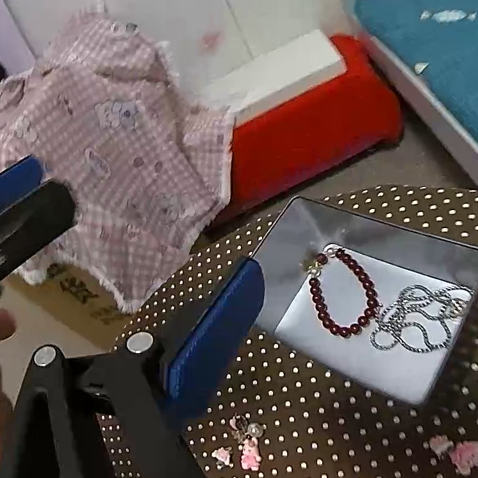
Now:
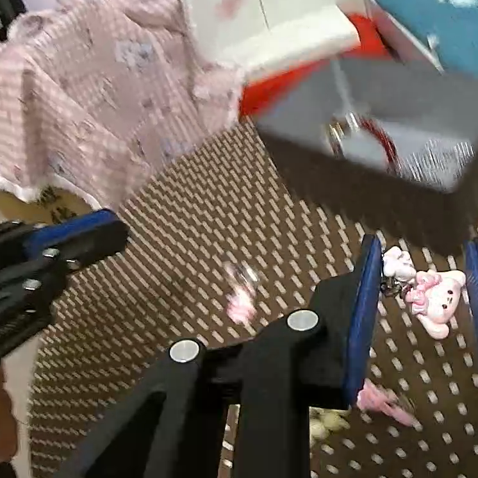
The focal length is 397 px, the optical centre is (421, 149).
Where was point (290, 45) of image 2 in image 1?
[276, 80]
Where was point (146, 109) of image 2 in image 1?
[137, 169]
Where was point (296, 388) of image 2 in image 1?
on the gripper
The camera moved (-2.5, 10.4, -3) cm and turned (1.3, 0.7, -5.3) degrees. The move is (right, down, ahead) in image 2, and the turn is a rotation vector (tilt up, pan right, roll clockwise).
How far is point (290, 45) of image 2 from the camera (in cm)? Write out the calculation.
Match in image 1: (276, 80)
Lens distortion: too large to triangulate
Depth ≈ 119.0 cm
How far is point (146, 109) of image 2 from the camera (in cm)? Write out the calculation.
Match in image 1: (137, 169)
Lens distortion: too large to triangulate
Depth ≈ 85.5 cm
